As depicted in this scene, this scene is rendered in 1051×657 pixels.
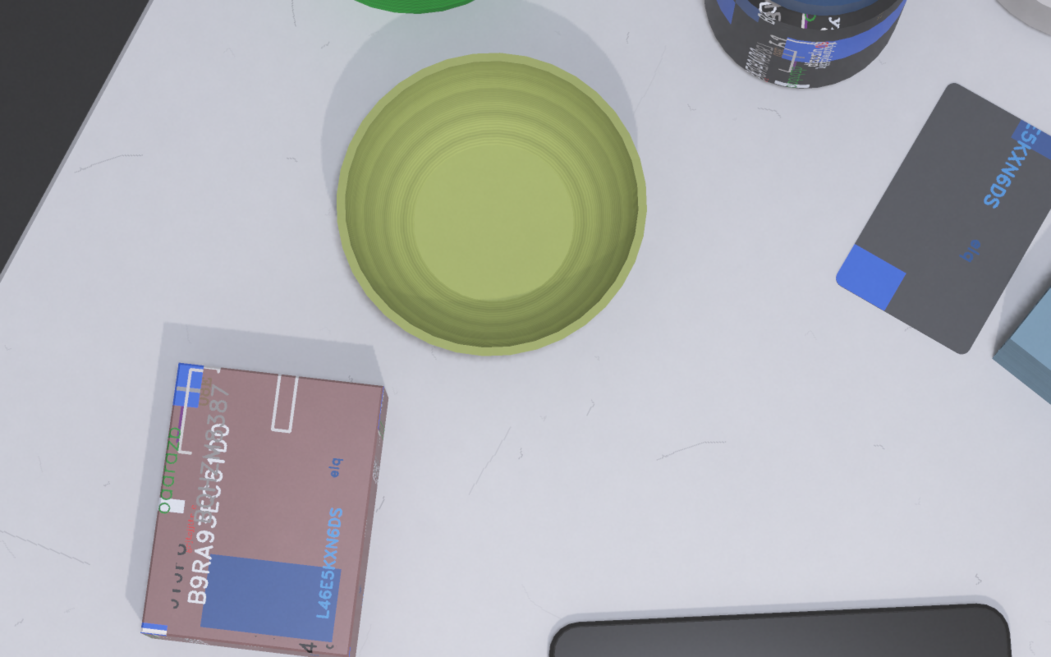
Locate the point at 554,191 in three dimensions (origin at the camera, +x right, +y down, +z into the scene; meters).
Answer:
(0.010, -0.049, 1.002)

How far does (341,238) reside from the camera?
3.175ft

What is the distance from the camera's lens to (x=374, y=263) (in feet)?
3.221

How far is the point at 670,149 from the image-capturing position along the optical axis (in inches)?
39.70

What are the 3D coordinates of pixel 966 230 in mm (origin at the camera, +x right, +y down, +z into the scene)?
(158, -35, 1001)

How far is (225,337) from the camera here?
99.8 centimetres

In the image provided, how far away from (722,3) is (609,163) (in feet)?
0.226

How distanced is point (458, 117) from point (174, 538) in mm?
180

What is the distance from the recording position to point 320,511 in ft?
3.143

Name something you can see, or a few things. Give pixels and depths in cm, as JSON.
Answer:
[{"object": "card", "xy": [954, 220], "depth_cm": 100.1}]

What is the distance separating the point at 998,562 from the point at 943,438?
0.047 metres

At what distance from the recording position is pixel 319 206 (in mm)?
1006

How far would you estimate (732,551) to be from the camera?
982 mm

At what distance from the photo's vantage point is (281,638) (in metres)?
0.951

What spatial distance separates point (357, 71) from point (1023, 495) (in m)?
0.282
